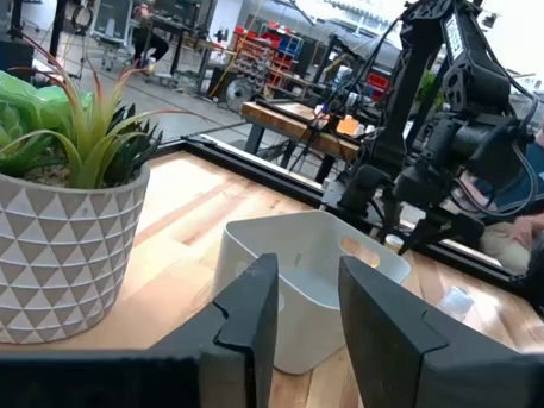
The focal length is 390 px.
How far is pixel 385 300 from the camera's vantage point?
76 mm

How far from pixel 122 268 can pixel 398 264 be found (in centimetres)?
29.5

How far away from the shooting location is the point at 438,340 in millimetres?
60

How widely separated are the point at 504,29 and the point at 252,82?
2.576 m

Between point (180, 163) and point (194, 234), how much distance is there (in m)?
0.256

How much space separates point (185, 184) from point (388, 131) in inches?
14.59

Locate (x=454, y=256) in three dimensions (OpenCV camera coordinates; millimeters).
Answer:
(344, 99, 718)

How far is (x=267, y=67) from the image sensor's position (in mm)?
3863

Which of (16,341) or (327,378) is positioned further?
(327,378)

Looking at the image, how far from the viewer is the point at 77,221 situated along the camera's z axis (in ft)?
0.788

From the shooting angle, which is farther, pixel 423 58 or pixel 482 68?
pixel 423 58

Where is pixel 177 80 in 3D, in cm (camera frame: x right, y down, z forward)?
(-105.9, -139.6, 437.4)

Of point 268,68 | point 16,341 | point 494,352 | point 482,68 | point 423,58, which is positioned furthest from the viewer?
point 268,68

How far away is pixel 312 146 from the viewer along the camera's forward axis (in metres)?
1.615

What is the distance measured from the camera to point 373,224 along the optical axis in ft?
2.339

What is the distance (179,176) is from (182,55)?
413.0 centimetres

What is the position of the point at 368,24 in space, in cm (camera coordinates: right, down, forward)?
(97.8, -182.1, 389.5)

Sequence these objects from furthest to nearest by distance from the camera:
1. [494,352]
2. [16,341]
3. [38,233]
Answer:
[16,341] → [38,233] → [494,352]

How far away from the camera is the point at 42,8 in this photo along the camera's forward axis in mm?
3625

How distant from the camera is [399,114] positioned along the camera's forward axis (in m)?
0.690

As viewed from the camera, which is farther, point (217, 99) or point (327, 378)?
point (217, 99)

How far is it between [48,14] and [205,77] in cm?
156.8

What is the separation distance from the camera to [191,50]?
14.196 feet
